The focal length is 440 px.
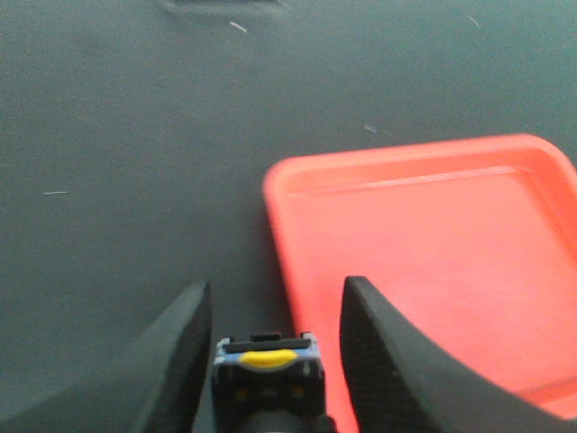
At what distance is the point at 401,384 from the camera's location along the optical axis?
7.2 cm

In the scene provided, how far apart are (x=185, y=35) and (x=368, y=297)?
0.503 meters

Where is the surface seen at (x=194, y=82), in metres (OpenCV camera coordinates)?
(-0.096, -0.128, 0.501)

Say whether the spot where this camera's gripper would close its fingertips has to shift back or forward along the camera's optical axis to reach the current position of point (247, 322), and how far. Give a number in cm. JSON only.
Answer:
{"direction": "forward", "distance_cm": 24.9}

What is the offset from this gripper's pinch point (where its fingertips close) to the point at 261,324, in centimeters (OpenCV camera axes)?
(-1.6, 7.6, 25.0)

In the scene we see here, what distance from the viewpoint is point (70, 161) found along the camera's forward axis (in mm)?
425

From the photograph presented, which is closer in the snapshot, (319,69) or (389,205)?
(389,205)

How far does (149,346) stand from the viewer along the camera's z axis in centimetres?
8.1

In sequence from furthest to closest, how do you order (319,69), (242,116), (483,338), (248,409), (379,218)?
(319,69) > (242,116) > (379,218) > (483,338) > (248,409)

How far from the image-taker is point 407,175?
46.9cm

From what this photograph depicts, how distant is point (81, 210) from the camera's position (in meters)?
0.401

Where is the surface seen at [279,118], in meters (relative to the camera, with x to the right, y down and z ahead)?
(0.000, -0.086, 0.491)

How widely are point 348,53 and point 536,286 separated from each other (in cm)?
33.9

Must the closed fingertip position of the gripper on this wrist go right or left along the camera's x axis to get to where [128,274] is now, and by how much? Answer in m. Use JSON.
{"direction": "left", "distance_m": 0.128}

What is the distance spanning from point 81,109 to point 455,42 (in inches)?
19.04

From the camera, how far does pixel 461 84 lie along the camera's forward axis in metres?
0.568

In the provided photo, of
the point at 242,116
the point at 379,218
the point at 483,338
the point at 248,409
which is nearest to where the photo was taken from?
the point at 248,409

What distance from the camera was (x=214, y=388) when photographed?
11.8 cm

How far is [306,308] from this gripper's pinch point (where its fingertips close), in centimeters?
26.9

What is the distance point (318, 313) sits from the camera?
0.380 meters

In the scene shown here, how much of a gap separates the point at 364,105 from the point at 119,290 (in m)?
0.333

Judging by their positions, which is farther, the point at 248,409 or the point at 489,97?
the point at 489,97

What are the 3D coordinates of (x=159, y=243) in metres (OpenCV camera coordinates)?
(-0.107, 0.041, 0.397)

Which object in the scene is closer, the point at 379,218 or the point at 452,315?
the point at 452,315

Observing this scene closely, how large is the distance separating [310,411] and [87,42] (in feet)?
1.684

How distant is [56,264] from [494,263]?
39.8 centimetres

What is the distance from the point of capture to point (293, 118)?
49.3 cm
